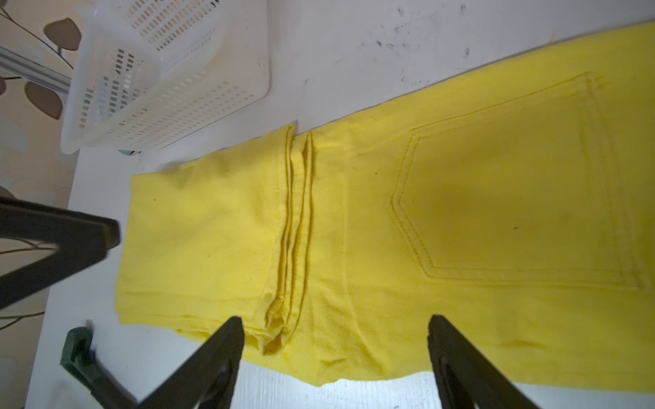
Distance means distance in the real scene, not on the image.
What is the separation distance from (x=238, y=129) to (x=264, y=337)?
24.6 centimetres

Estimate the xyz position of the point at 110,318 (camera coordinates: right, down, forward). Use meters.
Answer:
(-0.360, 0.181, 0.370)

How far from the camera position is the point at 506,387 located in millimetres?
60

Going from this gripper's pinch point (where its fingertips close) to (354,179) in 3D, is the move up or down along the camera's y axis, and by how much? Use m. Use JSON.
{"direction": "up", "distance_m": 0.067}

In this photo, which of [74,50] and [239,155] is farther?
[74,50]

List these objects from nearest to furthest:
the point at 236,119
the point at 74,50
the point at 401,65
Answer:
the point at 401,65 < the point at 236,119 < the point at 74,50

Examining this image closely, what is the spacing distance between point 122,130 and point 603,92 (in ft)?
1.536

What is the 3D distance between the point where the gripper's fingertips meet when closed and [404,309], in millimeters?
104

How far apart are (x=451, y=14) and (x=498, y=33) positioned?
0.049 meters

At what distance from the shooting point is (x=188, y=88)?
0.246 m

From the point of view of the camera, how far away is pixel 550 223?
150mm

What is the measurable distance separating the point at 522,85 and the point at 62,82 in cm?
89.7

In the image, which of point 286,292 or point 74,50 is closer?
point 286,292

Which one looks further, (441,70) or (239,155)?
(239,155)

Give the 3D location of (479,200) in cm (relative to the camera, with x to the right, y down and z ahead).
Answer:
(10.9, 0.1, 17.2)

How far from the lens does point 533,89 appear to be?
6.76 inches

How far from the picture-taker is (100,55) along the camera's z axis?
392 mm

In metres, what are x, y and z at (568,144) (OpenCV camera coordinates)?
(0.157, -0.034, 0.153)

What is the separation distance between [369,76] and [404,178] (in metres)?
0.119

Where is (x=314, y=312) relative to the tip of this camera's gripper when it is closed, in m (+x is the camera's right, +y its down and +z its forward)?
(-0.016, 0.043, 0.106)

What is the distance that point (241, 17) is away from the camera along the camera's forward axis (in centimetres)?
24.9

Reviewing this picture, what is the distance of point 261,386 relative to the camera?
0.767ft

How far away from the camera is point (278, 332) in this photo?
20.7 centimetres

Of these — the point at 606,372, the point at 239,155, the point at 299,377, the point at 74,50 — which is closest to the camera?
the point at 606,372

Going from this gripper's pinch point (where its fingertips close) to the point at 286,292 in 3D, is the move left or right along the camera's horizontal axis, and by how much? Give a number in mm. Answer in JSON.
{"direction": "left", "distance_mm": 43}

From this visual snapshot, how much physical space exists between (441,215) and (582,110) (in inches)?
4.33

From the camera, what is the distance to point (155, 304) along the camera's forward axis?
0.314 metres
